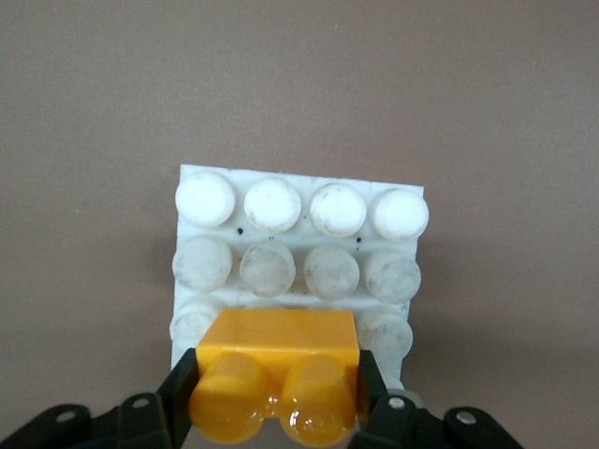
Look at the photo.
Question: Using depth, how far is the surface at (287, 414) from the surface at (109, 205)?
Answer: 13.8 cm.

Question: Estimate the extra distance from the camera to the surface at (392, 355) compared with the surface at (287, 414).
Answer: 6.4 cm.

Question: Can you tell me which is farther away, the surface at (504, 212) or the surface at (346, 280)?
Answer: The surface at (504, 212).

